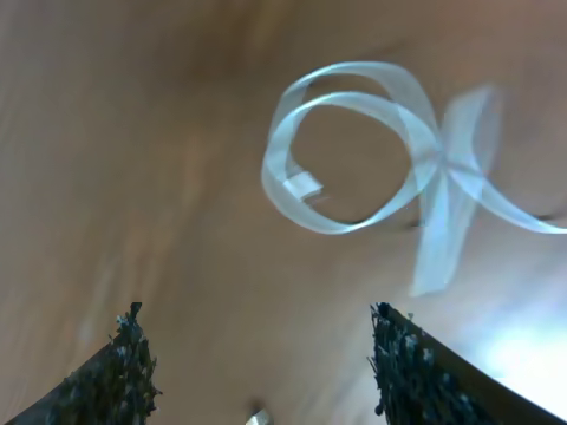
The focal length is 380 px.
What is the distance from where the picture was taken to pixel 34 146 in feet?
1.075

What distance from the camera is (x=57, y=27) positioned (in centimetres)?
31.2

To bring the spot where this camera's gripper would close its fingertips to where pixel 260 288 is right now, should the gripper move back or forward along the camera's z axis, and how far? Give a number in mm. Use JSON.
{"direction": "forward", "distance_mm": 193}

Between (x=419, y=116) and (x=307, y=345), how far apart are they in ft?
0.577

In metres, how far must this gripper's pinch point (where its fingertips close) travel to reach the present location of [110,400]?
0.034

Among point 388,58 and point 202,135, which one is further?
point 202,135

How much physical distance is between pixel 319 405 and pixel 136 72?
29.3 centimetres

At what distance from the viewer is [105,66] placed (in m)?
0.303

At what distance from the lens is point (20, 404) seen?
359 millimetres

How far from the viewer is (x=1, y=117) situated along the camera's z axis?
334 millimetres

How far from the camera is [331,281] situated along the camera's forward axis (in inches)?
10.80

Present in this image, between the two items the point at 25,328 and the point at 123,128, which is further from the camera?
the point at 25,328

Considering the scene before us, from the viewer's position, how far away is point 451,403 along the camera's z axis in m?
0.063

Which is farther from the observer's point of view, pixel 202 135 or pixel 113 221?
pixel 113 221

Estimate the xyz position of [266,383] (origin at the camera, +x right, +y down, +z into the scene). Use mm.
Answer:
(-14, 131, 293)

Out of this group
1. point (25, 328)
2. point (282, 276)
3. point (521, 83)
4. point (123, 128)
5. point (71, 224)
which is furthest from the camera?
point (25, 328)

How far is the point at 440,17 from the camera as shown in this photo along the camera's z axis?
0.244m

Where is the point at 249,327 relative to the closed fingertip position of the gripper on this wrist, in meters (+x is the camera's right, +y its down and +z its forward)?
(-0.018, 0.054, 0.198)

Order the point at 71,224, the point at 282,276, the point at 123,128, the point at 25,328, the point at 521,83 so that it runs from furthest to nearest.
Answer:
the point at 25,328 > the point at 71,224 > the point at 123,128 > the point at 282,276 > the point at 521,83

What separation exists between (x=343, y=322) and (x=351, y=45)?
0.190m

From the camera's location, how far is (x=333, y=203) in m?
0.269

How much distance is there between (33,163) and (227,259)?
204 mm

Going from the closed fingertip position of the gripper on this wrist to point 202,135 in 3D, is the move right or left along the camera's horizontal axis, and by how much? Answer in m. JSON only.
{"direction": "left", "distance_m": 0.054}

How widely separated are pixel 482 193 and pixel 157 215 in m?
0.232

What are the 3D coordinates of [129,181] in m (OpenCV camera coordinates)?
(-0.128, -0.026, 0.307)

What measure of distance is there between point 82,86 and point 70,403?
1.040 feet

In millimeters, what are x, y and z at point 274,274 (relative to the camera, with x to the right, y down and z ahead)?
(-7, 46, 284)
